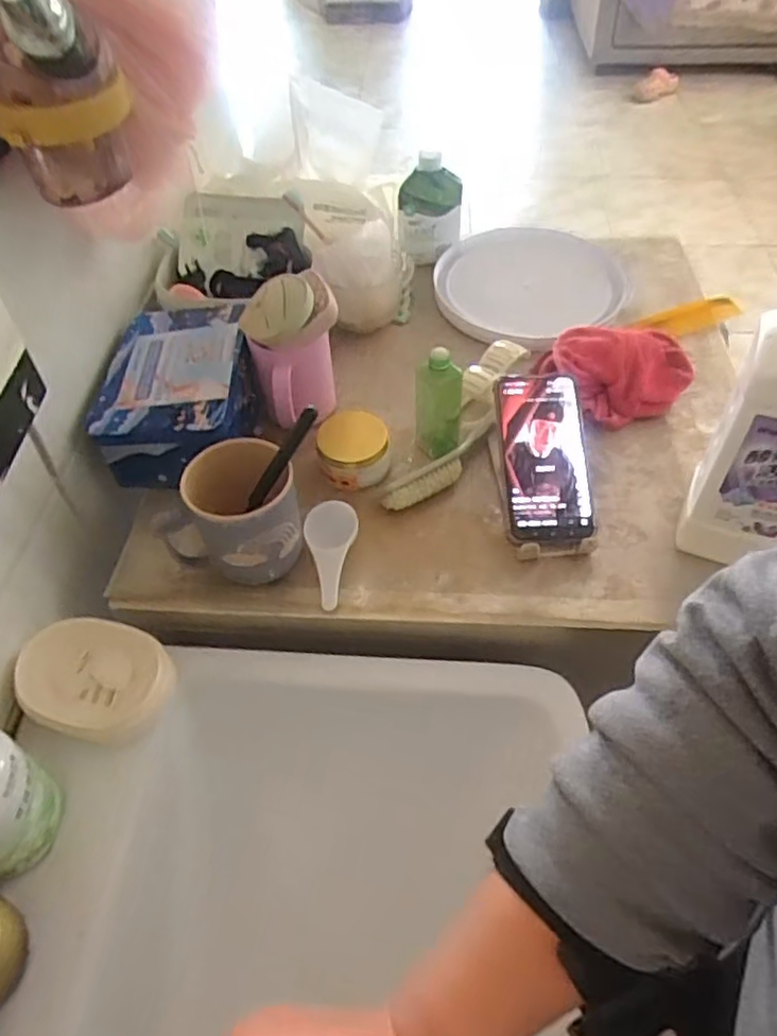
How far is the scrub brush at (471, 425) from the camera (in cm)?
68.7
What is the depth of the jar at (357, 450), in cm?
66.4
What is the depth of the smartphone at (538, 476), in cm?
62.7
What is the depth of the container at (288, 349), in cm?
68.3
